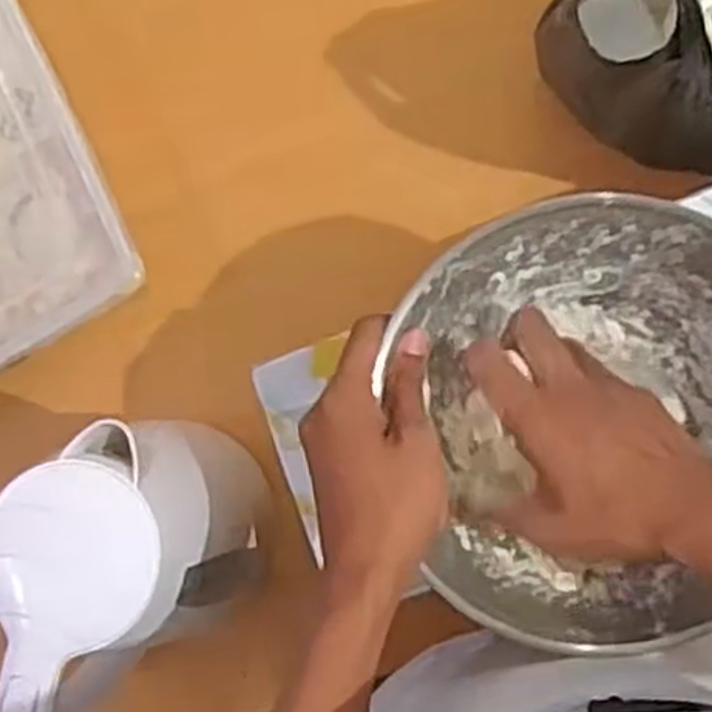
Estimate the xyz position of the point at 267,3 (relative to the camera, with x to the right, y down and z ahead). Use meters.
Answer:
(-0.066, -0.258, 0.809)

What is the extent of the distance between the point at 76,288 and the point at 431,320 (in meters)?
0.288

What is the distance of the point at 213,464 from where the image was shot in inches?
26.53

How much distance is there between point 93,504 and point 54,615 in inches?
2.60

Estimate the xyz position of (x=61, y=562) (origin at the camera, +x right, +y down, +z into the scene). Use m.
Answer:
(-0.159, 0.112, 0.560)

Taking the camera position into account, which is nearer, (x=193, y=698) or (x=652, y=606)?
(x=652, y=606)

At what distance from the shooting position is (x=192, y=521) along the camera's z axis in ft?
1.956

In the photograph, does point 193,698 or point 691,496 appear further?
point 193,698

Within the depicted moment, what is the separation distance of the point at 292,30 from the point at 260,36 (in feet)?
0.082

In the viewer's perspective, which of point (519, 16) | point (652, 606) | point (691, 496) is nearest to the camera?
point (691, 496)

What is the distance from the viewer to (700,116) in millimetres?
560

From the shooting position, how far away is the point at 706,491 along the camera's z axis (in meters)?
0.473

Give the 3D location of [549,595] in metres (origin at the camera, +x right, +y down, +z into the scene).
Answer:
(0.101, 0.127, 0.558)

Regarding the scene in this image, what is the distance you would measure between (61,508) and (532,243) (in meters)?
0.284

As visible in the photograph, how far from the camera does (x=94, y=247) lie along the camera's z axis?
2.393ft

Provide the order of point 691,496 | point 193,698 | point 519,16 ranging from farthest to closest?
point 193,698 > point 519,16 > point 691,496

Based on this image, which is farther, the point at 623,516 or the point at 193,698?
the point at 193,698

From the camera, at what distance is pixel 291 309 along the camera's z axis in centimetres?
78.3

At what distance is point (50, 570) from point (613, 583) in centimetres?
30.2

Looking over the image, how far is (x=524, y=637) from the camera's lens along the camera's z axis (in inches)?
20.79

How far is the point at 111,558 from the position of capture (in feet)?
1.826

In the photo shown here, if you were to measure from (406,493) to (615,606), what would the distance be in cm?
13.4

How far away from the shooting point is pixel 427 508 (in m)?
0.500
